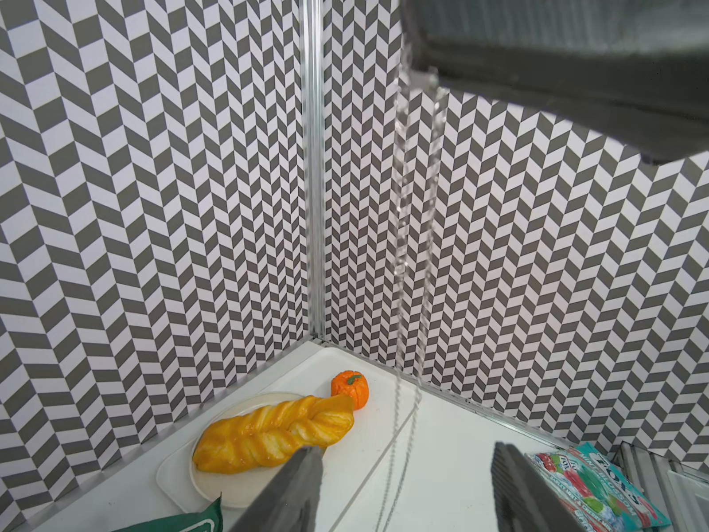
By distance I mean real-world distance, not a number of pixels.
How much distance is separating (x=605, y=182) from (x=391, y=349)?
505 millimetres

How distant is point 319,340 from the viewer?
2.470ft

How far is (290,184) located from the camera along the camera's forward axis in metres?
0.64

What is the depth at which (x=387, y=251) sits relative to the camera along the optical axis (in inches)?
24.94

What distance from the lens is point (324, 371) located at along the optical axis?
642 millimetres

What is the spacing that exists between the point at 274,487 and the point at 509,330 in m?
0.56

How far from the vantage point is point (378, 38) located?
53.4 centimetres

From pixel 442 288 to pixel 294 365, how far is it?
350 millimetres

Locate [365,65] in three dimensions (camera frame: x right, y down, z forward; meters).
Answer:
(0.025, -0.338, 0.559)

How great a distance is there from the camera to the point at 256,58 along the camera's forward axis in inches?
20.44

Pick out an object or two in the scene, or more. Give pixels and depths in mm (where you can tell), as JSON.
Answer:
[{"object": "jewelry chain", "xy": [400, 258]}, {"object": "braided bread", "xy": [276, 433], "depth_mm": 441}, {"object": "pale plate", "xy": [212, 484], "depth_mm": 425}, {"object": "small orange pumpkin", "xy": [351, 391], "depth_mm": 519}]

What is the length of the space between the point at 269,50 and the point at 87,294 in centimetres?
43.6

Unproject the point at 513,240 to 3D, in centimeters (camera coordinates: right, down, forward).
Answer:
(27.8, -4.1, 49.3)

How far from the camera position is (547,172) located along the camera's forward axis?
44.5 cm

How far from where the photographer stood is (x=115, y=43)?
14.68 inches

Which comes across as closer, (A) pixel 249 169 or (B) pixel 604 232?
(B) pixel 604 232

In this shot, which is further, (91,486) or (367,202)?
(367,202)

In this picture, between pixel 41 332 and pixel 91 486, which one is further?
pixel 91 486
